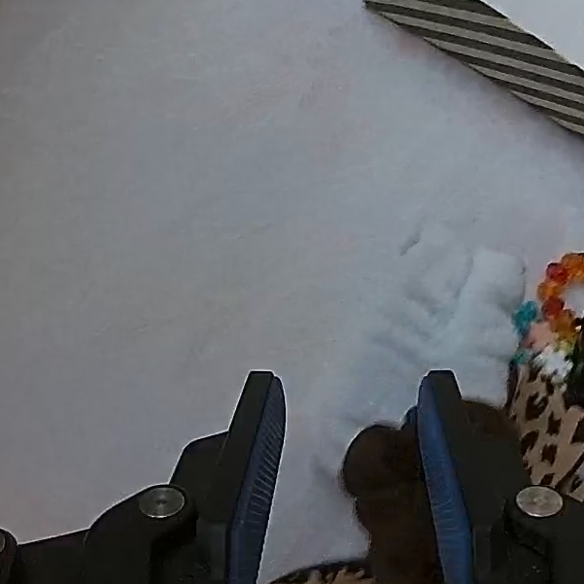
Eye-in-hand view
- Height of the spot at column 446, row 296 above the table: 0.031 m.
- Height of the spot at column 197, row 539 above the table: 0.105 m.
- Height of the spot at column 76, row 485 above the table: 0.000 m.
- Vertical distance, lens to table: 0.188 m.
